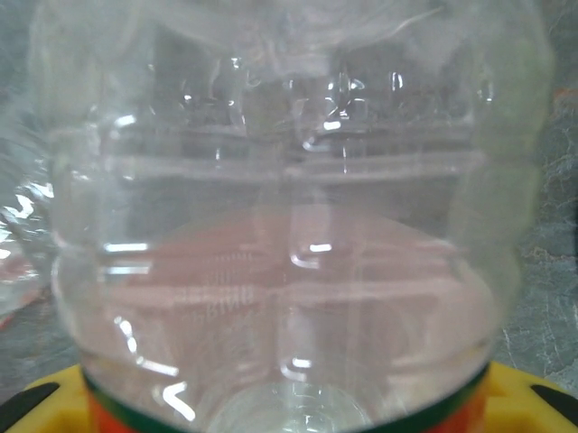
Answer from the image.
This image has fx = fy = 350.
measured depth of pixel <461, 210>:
7.1 inches.
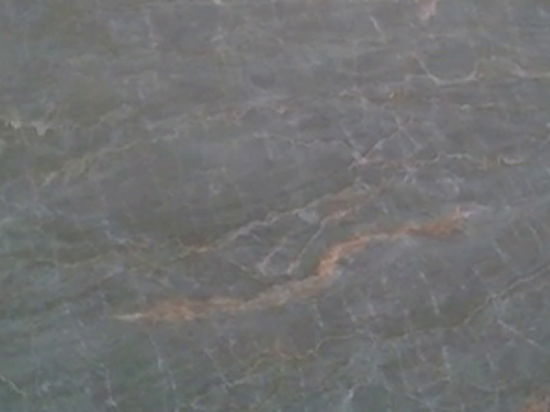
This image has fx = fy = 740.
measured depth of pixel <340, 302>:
13.6 inches.
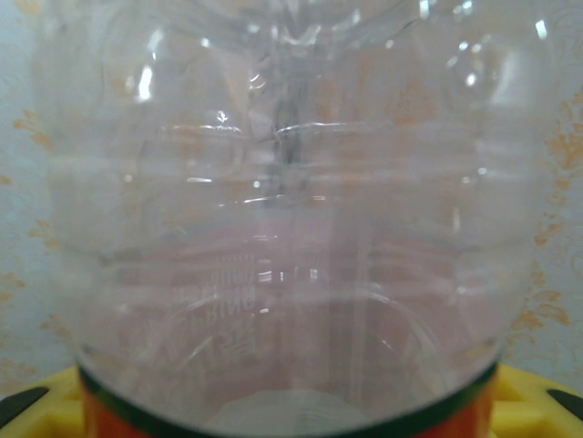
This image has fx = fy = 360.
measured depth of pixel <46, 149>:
15.0 inches.
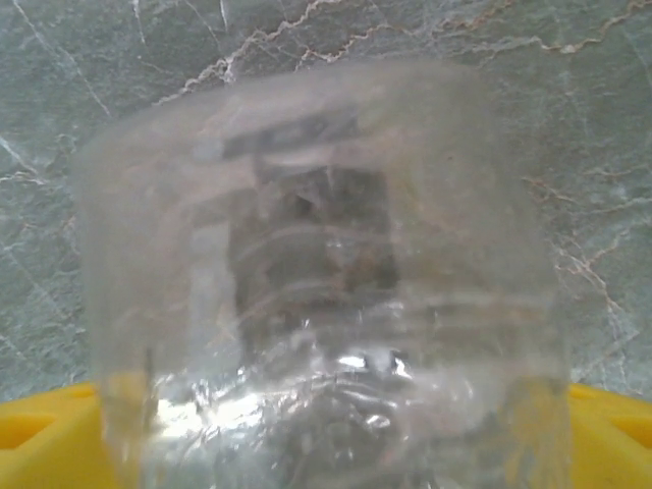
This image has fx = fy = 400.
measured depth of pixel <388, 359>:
3.9 inches.
